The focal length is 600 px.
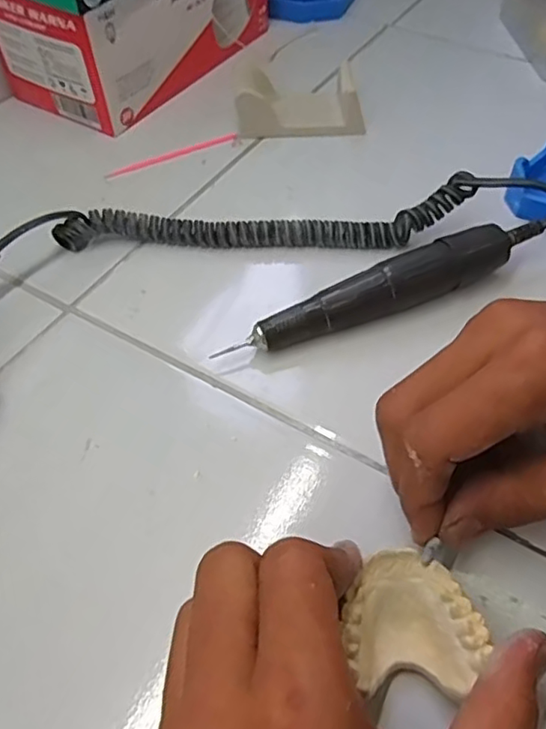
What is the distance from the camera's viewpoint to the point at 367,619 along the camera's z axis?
215 mm

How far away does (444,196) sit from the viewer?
1.109 ft

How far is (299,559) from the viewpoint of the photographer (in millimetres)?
188

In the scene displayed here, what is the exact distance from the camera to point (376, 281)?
30.4cm

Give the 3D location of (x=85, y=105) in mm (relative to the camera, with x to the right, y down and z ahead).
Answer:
(-128, -179, 419)

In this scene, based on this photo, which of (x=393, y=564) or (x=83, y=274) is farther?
(x=83, y=274)

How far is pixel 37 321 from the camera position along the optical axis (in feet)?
1.085

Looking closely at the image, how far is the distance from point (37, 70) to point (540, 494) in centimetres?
41.2

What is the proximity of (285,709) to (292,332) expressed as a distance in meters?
0.183

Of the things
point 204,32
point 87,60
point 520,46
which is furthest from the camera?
point 520,46

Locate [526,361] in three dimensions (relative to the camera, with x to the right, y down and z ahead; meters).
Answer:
(0.085, -0.001, 0.196)

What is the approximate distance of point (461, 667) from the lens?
204 millimetres

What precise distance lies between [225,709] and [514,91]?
0.489 metres

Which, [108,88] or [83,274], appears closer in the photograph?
[83,274]

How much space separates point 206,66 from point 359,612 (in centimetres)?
41.0

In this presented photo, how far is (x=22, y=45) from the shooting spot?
0.407 meters

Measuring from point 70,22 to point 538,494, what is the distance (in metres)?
0.370

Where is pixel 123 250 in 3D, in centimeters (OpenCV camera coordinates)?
(-8.7, -6.8, 36.0)

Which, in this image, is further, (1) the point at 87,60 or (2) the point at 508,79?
(2) the point at 508,79

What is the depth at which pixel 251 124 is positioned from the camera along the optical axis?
1.374ft

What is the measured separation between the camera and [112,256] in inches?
14.07

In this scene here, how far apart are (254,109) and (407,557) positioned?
0.317 m

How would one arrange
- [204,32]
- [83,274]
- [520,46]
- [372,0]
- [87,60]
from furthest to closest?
[372,0], [520,46], [204,32], [87,60], [83,274]
